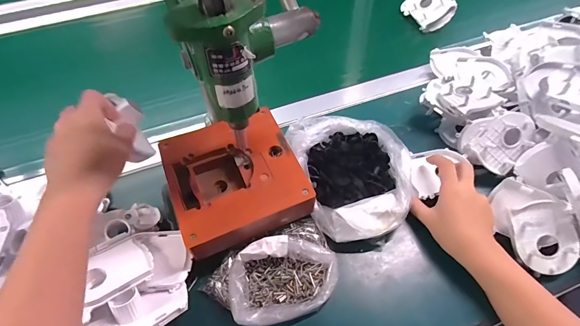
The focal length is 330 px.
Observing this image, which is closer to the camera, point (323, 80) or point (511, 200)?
point (511, 200)

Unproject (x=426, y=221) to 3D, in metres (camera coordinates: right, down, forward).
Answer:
(0.165, 0.071, 0.400)

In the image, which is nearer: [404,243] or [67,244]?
[67,244]

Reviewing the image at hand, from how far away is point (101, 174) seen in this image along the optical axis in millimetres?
293

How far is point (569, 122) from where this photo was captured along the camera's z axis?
1.447ft

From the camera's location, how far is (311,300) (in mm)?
367

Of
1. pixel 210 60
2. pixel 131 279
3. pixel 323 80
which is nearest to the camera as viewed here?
pixel 210 60

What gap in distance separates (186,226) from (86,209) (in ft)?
0.330

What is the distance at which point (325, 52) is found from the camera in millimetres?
1144

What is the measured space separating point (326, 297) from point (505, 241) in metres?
0.232

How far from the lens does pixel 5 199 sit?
393mm

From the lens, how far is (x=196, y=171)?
0.412 m

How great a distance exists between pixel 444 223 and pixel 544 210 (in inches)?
4.40

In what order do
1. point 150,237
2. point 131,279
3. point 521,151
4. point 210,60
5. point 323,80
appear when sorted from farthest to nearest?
1. point 323,80
2. point 521,151
3. point 150,237
4. point 131,279
5. point 210,60

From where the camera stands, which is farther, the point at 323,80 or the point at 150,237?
the point at 323,80

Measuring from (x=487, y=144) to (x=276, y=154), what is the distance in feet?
0.913

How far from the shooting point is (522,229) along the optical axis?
1.246 ft

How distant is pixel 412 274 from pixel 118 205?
1.299 feet

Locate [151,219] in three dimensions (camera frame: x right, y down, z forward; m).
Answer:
(-0.176, 0.073, 0.420)

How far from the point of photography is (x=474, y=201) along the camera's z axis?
0.382 meters

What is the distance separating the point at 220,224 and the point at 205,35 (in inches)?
8.17

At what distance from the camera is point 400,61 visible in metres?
1.034

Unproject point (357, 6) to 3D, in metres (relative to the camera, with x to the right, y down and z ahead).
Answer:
(0.200, -0.470, 0.985)
